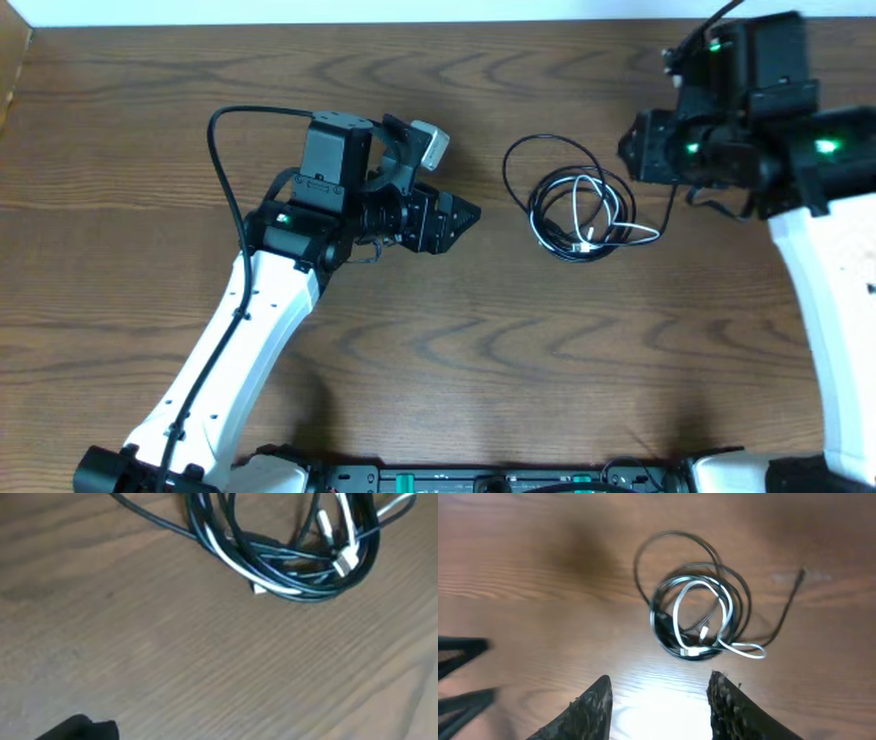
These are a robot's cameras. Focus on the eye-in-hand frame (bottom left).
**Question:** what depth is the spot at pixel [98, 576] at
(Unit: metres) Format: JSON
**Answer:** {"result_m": 0.303}

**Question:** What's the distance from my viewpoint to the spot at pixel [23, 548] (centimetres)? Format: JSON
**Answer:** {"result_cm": 29.2}

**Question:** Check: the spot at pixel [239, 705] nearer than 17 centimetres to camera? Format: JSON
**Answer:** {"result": false}

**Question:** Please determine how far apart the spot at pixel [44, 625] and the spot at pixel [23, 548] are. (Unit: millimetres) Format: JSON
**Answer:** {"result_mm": 45}

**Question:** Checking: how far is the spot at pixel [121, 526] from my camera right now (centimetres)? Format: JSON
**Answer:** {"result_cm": 31.4}

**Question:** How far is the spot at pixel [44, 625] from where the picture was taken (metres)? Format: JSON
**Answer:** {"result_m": 0.288}

